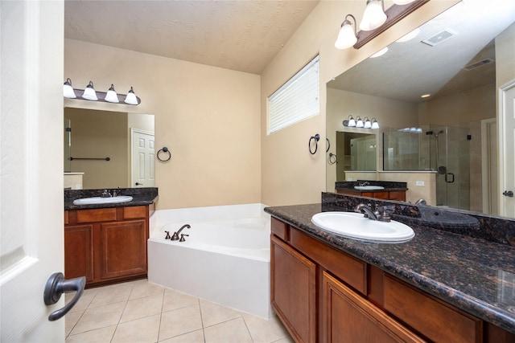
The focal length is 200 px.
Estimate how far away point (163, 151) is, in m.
2.760
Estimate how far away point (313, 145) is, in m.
1.945
